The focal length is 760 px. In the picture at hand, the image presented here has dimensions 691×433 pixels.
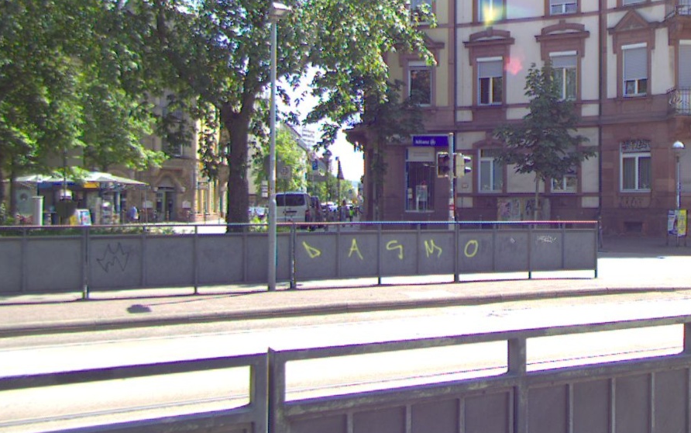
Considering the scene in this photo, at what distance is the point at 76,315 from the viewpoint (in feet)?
30.4

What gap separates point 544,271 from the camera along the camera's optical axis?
1412cm

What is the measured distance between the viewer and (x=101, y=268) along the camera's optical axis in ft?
36.6

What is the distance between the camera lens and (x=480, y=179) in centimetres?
3364

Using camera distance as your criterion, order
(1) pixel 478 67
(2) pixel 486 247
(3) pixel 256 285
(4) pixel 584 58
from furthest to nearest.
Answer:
(1) pixel 478 67
(4) pixel 584 58
(2) pixel 486 247
(3) pixel 256 285

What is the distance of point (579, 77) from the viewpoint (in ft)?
101

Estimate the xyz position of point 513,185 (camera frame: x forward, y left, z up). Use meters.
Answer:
(32.51, -7.28, 1.29)

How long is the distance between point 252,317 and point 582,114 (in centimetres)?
2445

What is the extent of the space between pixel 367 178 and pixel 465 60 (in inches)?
278

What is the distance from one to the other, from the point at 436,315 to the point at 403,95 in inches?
857

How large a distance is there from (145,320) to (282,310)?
161cm

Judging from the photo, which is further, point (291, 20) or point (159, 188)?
point (159, 188)

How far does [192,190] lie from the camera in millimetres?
69808

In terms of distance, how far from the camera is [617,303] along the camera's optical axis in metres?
10.3

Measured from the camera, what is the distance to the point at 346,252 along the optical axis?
1235 centimetres

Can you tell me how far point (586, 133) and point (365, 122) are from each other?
30.3ft

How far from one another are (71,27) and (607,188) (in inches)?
799

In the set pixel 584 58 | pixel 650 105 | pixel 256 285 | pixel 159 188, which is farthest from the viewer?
pixel 159 188

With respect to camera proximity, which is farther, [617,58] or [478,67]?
[478,67]

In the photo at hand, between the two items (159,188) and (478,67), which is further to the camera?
(159,188)

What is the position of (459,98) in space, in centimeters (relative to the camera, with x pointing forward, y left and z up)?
(3372, -511, 506)

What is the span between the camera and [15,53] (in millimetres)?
19225

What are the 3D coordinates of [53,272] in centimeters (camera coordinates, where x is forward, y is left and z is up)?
(1094, 380, -70)
